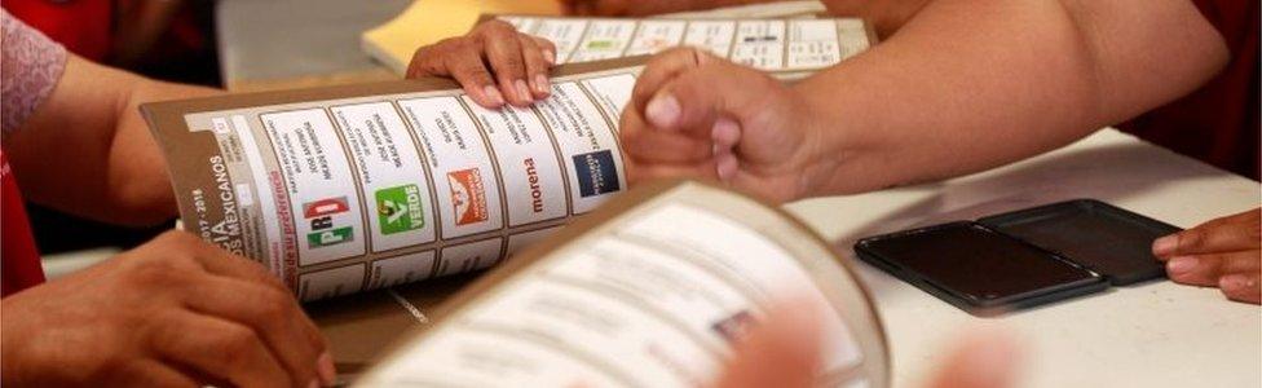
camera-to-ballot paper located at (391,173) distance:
126 cm
